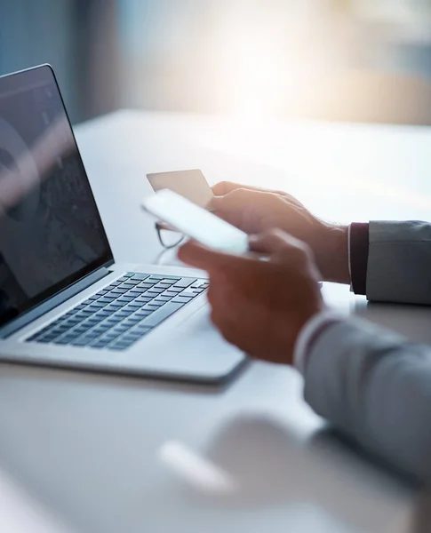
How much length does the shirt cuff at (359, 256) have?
0.3 feet.

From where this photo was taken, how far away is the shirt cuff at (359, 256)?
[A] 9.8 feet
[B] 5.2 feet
B

